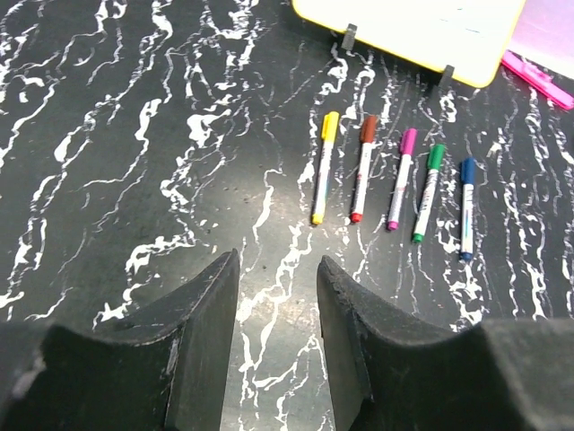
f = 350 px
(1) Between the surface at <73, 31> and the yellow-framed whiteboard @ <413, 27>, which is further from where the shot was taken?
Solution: The yellow-framed whiteboard @ <413, 27>.
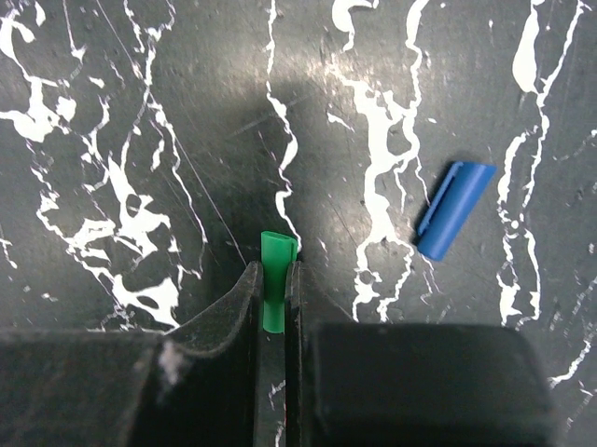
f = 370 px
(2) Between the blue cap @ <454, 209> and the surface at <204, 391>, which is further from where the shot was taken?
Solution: The blue cap @ <454, 209>.
